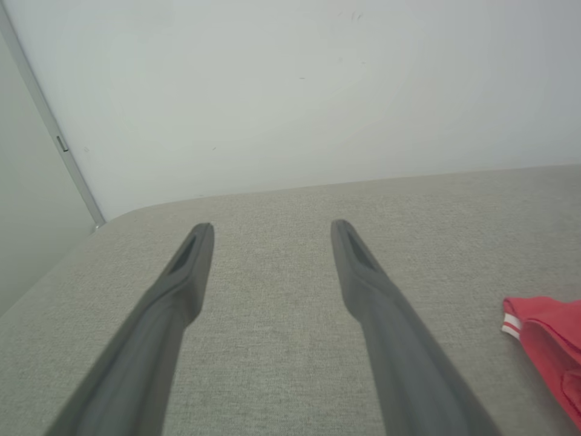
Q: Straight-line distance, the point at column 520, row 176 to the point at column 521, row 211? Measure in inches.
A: 4.9 in.
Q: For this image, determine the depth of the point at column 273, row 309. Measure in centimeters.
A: 27.0 cm.
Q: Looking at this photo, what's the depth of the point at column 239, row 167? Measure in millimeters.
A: 694 mm.
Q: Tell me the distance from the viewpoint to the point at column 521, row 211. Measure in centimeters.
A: 34.8 cm.
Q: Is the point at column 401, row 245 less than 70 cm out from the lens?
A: Yes.
